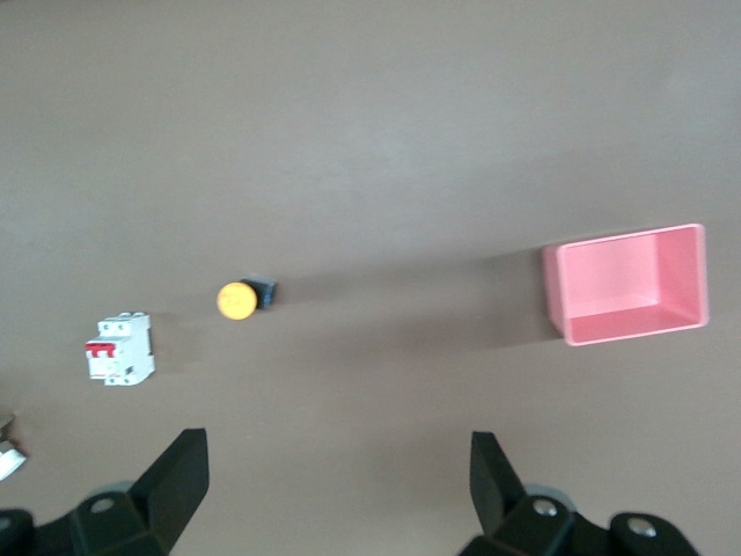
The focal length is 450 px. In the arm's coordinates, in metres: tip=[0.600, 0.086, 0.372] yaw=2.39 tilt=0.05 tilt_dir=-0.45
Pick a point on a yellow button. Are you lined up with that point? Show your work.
Yellow button: pixel (237, 298)
Where the gripper would land: (375, 288)
Error right in the image ~ -0.141 m
Error up in the image ~ 0.004 m
Image right, in the arm's axes = (cos(yaw), sin(yaw)) = (cos(2.39), sin(2.39)) = (-0.731, 0.683)
Image up, in the arm's axes = (-sin(yaw), cos(yaw)) = (-0.683, -0.731)
Move = error right * image right + error up * image up = -0.141 * (-0.731, 0.683) + 0.004 * (-0.683, -0.731) = (0.100, -0.099) m
Goal = tip + move = (0.600, 0.086) + (0.100, -0.099) = (0.700, -0.013) m
Distance to move = sqrt(0.100**2 + (-0.099)**2) = 0.141 m
Lined up (within 0.02 m)? 0.141 >= 0.02, so no
